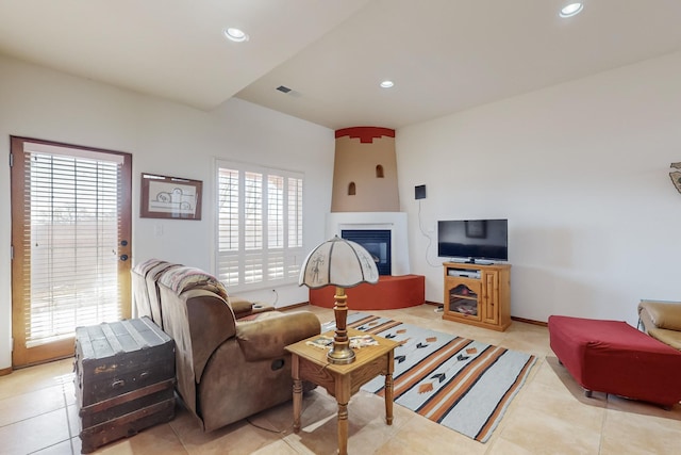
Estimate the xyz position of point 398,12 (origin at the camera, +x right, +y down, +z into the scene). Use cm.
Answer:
(46, -170, 233)

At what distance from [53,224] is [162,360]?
191 centimetres

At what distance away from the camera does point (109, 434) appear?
1659 millimetres

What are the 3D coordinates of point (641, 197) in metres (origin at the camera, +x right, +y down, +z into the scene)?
(3.15, -0.31, 3.09)

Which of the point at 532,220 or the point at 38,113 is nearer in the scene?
the point at 38,113

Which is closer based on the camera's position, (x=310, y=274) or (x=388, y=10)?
(x=310, y=274)

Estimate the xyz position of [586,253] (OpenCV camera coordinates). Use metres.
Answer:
(2.83, 0.29, 3.38)

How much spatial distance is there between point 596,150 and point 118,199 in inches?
205

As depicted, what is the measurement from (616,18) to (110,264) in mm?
5090

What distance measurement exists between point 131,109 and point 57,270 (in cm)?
171

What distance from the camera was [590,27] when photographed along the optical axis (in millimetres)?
2531

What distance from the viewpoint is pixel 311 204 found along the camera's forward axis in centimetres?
473

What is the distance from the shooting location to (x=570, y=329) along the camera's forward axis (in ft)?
7.75

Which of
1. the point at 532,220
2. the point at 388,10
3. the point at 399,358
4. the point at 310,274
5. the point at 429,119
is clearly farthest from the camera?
the point at 429,119

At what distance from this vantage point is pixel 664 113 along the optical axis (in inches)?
117

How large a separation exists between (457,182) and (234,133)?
3.23 metres

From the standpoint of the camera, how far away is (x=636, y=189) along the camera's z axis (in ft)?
10.2

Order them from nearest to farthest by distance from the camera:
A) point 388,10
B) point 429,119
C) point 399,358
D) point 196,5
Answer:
point 196,5 < point 388,10 < point 399,358 < point 429,119

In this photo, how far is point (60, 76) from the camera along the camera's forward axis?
8.82 feet

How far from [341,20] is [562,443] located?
9.71ft

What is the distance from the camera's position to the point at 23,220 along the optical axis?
8.35ft

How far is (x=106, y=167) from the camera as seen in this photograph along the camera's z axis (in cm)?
294

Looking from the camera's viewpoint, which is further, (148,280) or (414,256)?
(414,256)
